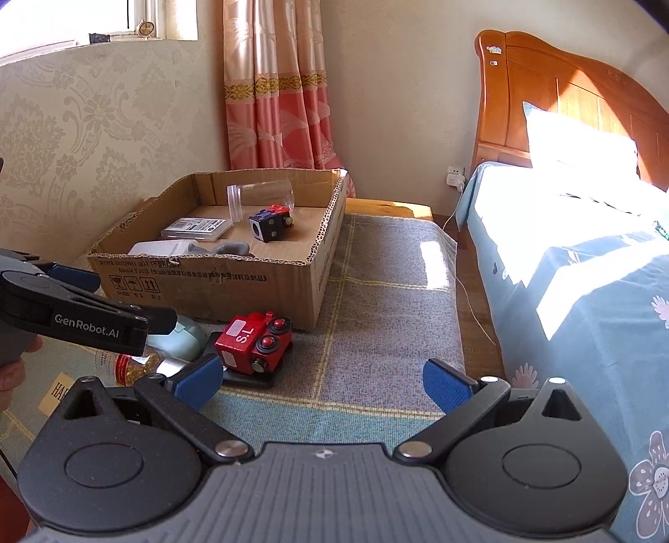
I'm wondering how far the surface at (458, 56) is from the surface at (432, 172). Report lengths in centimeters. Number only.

60.2

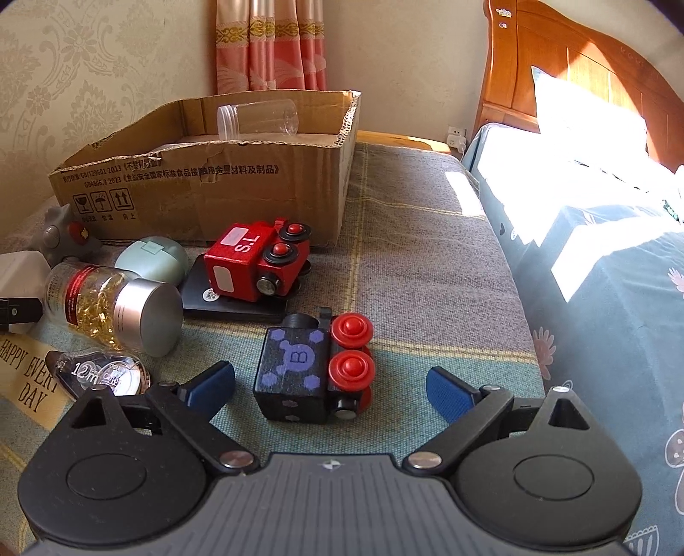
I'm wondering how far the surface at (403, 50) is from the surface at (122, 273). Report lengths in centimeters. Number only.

140.5

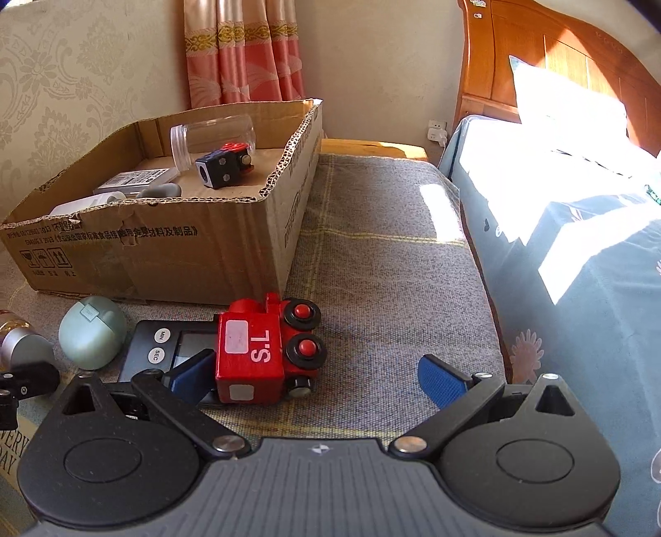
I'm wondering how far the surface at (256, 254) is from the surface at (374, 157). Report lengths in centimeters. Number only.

25.7

